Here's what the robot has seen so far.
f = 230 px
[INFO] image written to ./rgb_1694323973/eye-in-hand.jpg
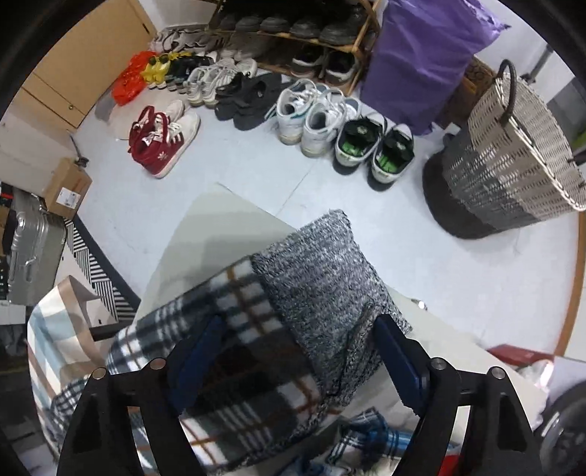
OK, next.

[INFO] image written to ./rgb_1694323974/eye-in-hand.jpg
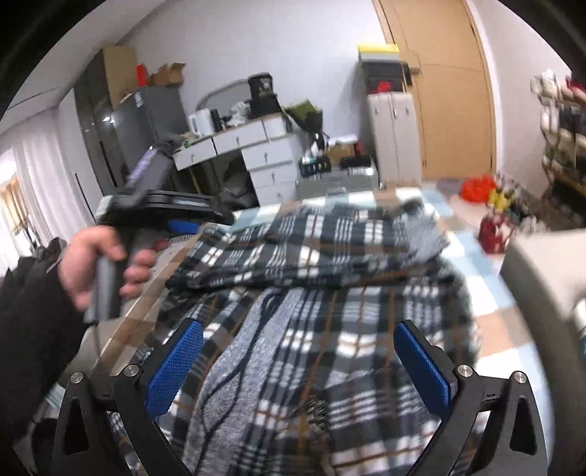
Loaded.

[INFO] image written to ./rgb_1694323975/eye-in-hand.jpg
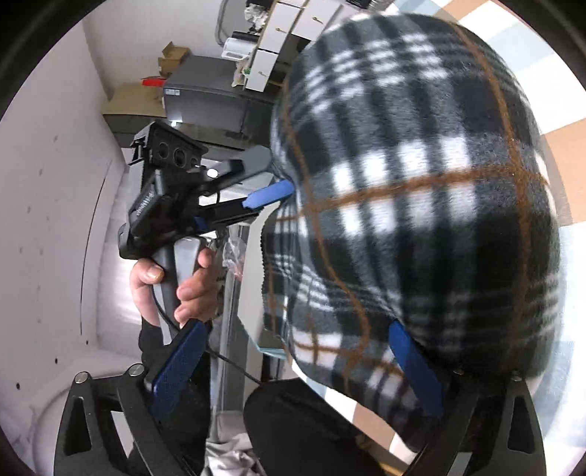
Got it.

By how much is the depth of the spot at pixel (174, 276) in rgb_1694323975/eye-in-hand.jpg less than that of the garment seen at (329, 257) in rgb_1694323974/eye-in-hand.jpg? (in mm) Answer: 154 mm
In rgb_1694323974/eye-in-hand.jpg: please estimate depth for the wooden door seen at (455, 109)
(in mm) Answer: 1308 mm
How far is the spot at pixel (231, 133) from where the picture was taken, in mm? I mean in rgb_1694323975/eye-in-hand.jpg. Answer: 2098 mm
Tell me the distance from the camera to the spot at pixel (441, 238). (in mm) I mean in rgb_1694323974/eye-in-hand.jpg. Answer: 290 mm
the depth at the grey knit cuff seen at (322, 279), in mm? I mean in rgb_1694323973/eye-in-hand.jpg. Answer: 118 mm
